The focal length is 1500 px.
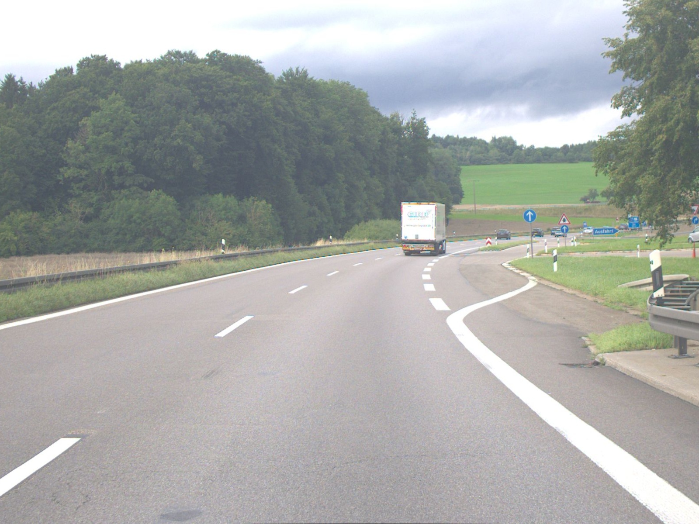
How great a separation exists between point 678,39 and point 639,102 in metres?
3.95

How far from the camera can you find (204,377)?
16274 mm

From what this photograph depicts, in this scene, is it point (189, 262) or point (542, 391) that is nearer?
point (542, 391)

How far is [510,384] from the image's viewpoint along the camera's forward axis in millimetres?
15724

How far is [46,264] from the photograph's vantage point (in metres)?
32.5

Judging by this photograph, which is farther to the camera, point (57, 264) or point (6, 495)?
point (57, 264)

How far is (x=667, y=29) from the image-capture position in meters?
70.5

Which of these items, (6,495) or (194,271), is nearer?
(6,495)

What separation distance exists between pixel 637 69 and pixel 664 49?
115 inches

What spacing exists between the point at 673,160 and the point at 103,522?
214 ft

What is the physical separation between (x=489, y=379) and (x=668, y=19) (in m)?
56.4

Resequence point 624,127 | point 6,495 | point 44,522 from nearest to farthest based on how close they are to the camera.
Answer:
point 44,522, point 6,495, point 624,127

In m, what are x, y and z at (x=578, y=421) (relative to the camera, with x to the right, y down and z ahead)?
(1.93, 1.33, 12.58)

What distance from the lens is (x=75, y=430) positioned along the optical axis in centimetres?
1137

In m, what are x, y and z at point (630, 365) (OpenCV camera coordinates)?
(3.31, 1.21, 17.64)

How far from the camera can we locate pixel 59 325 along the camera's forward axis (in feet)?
81.3

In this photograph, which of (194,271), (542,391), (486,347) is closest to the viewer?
(542,391)

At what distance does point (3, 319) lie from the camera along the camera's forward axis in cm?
2611

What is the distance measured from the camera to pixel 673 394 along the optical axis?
48.0 ft

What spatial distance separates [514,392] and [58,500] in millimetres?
7270

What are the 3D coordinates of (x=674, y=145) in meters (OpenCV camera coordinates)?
(15.29, -5.44, 70.39)

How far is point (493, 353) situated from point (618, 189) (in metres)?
56.9

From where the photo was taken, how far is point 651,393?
582 inches
